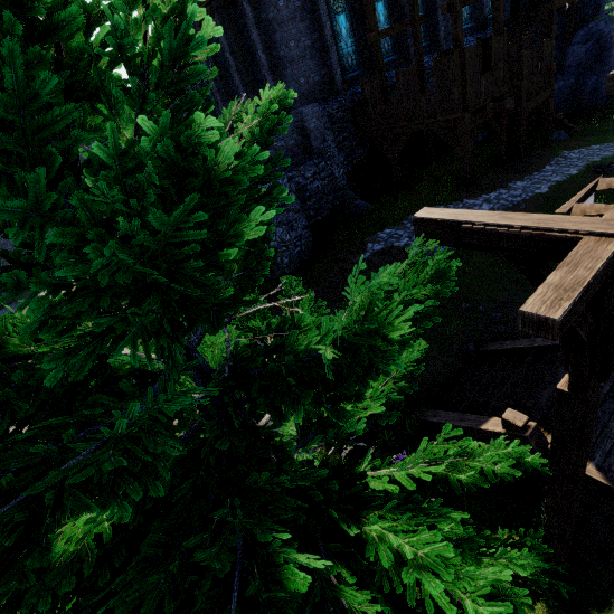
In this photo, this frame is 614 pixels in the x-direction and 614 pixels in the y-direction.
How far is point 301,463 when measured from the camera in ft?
10.4

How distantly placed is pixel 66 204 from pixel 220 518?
86.9 inches

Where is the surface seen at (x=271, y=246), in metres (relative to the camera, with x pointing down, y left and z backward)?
(-2.88, 1.72, -17.19)

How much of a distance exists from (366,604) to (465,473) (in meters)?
1.89

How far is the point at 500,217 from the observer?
11.6 ft

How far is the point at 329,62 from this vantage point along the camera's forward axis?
59.1ft

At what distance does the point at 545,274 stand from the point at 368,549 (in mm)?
2885

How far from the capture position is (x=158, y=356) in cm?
200

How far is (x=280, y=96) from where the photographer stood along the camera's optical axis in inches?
112

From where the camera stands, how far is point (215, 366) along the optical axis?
141 inches

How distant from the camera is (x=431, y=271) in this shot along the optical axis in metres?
3.14

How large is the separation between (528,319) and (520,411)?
647cm

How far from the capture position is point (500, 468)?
375 cm

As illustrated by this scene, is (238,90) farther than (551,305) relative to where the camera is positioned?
Yes

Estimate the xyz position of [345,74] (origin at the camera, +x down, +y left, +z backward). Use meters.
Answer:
(-12.27, -2.00, -19.11)

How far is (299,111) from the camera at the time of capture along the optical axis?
17.0m

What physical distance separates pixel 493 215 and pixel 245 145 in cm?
249

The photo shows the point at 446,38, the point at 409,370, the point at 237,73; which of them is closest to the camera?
the point at 409,370

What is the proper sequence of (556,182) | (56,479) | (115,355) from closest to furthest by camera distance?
(56,479) → (115,355) → (556,182)

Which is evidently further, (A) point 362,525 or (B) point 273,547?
(A) point 362,525

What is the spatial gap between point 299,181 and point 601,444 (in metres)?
14.7

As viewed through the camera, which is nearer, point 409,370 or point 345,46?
point 409,370

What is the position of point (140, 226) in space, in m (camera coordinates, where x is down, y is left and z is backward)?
(-0.32, 0.66, -1.43)
